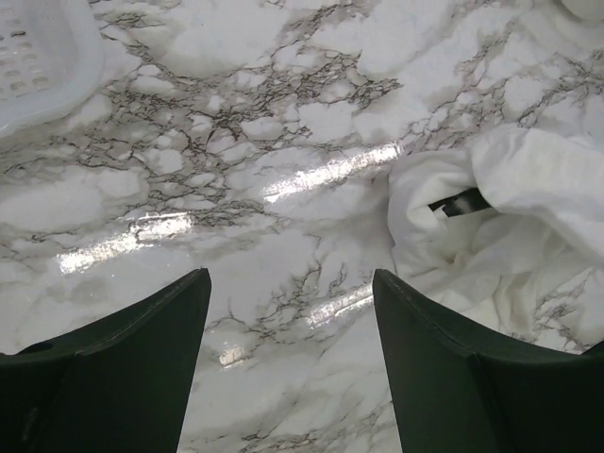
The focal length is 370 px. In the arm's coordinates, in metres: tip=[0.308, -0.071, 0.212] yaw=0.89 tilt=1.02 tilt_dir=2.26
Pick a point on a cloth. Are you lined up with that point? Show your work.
Cloth: at (487, 263)
Spot straight below the gripper: (230, 274)
Error right in the image: about 0.218 m
Error up in the image: about 0.009 m
Image right, in the arm's axes = (cos(yaw), sin(yaw)) = (cos(0.89), sin(0.89)) = (0.629, 0.777)
Image up, in the arm's axes = (-sin(yaw), cos(yaw)) = (-0.777, 0.629)
Move = error right * image right + error up * image up = 0.218 * (0.629, 0.777) + 0.009 * (-0.777, 0.629) = (0.130, 0.175) m
Goal = tip + move = (0.308, -0.071) + (0.130, 0.175) = (0.438, 0.104) m
Distance to move = sqrt(0.130^2 + 0.175^2) = 0.218 m
Lined up (within 0.02 m)? 0.218 >= 0.02, so no
